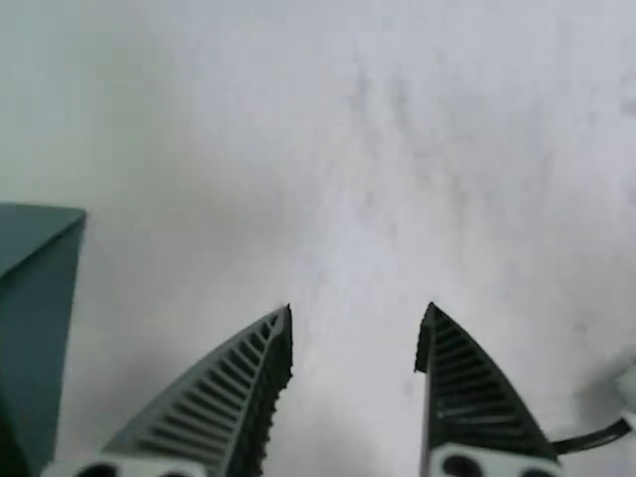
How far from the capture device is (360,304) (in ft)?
0.606

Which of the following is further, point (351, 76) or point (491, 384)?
point (351, 76)

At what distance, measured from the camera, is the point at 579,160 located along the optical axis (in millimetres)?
177

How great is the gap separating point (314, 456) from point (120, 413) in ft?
0.280

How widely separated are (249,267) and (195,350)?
0.042m

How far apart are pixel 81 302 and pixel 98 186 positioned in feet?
0.168

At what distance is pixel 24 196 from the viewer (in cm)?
20.2

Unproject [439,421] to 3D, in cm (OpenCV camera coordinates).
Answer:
(2.5, 3.5, 8.5)

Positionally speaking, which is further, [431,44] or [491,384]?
[431,44]

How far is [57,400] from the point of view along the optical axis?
0.198 meters

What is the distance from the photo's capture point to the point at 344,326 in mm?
185

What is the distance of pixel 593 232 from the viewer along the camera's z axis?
0.578ft

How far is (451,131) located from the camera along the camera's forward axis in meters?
0.182

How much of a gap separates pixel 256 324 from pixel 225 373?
19 mm

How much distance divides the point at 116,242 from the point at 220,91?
79mm

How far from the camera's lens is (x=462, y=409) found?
3.41 inches

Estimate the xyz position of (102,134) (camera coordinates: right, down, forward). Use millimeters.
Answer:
(-89, -43, 198)

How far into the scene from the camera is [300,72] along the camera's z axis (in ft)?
0.620

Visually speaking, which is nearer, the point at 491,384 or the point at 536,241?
the point at 491,384

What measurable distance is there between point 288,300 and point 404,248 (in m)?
0.052

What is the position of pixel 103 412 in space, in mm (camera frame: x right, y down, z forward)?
(-88, 78, 197)
